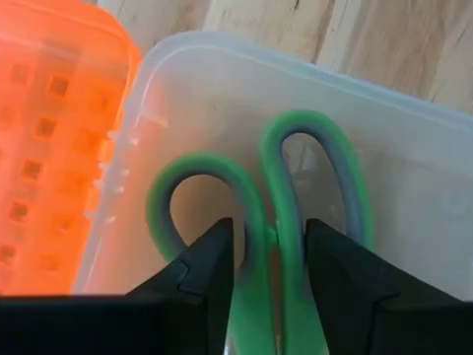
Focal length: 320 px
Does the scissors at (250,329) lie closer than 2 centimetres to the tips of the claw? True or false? False.
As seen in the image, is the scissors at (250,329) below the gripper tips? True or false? True.
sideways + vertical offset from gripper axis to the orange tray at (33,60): Left 9.2 centimetres / up 5.7 centimetres.
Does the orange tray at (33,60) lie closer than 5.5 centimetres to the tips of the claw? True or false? False.
